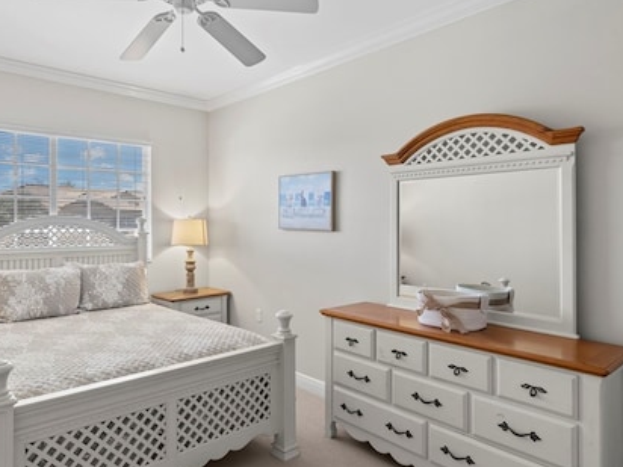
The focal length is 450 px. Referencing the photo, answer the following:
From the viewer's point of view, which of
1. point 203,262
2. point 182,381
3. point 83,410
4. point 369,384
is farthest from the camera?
point 203,262

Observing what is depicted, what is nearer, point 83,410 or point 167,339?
point 83,410

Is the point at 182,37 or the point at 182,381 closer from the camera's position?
the point at 182,381

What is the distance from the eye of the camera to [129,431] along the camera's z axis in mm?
2082

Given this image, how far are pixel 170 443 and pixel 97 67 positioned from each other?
318 centimetres

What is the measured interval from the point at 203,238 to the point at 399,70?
2.45 m

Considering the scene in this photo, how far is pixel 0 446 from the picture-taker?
5.40ft

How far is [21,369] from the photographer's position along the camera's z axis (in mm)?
2031

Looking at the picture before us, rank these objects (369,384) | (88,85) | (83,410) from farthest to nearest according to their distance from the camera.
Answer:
(88,85) > (369,384) > (83,410)

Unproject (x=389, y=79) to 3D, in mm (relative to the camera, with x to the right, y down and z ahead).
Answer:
(547, -1113, 3307)

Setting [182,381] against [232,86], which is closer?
[182,381]

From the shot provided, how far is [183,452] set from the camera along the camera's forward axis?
89.8 inches

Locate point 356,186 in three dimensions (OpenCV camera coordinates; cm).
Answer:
(33, -36, 352)

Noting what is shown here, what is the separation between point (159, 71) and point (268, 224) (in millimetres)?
1697

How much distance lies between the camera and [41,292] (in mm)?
3139

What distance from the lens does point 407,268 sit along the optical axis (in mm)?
3118

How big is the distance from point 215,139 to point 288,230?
5.10 feet

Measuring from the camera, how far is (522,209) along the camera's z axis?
262cm

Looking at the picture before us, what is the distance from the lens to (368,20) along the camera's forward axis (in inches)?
121

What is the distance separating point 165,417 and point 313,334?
1786 millimetres

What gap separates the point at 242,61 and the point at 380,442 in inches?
95.4

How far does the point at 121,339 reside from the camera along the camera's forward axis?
8.60 ft

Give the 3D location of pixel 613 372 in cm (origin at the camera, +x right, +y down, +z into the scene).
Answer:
(129, 60, 205)
